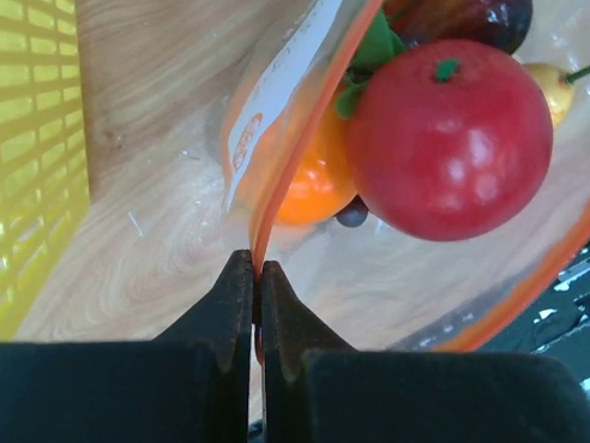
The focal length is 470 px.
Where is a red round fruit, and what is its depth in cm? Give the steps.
Location: (450, 151)
Edge pixels: (353, 172), (547, 107)
Span in the image = √((547 − 353)² + (172 − 107)²) = 205 px
Real span ≈ 7.2 cm
Distance = focal length × real span ÷ span in the image = 470 × 7.2 ÷ 205 = 16.5 cm
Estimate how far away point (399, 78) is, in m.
0.174
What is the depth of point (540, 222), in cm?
38.0
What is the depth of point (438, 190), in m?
0.164
